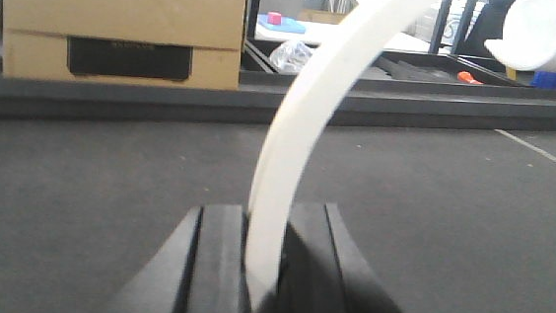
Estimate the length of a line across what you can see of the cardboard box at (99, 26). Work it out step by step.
True size ≈ 44.9 cm
Edge pixels: (3, 18), (243, 38)
Apparent size = √((243 − 3)² + (38 − 18)²) = 241 px
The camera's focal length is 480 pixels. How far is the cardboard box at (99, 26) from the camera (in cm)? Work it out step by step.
Depth = focal length × true size / apparent size = 480 × 44.9 / 241 = 89.4 cm
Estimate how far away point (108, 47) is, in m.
0.95
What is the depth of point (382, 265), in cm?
66.9
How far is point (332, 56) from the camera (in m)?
0.09
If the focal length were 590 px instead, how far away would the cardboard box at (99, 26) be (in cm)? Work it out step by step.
Depth = focal length × true size / apparent size = 590 × 44.9 / 241 = 109.9 cm
